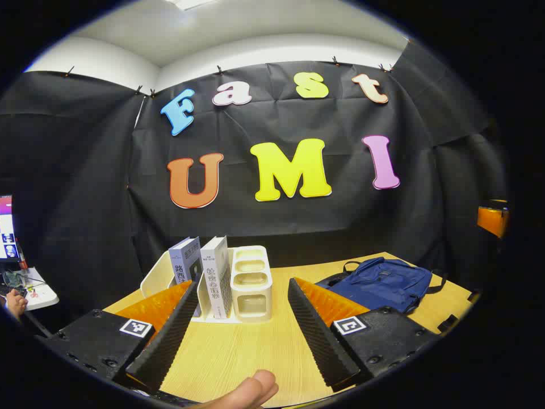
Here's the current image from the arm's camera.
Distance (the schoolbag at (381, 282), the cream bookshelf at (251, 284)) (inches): 14.7
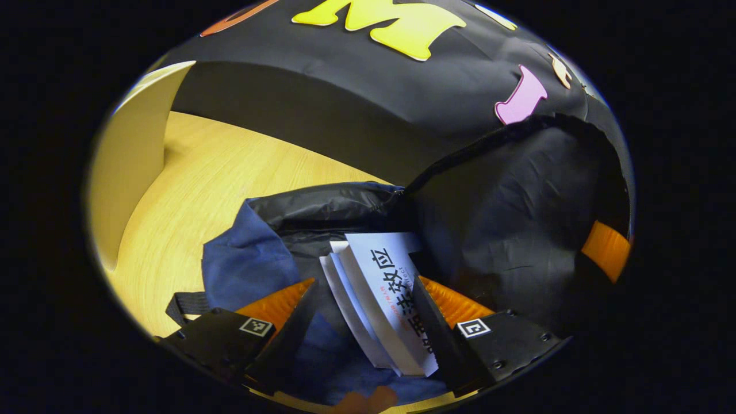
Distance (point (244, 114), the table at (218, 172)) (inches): 8.3
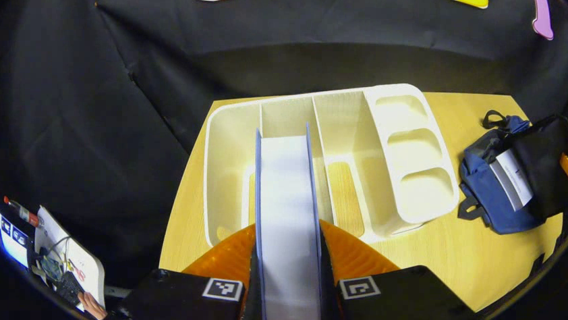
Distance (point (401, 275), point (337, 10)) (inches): 20.2
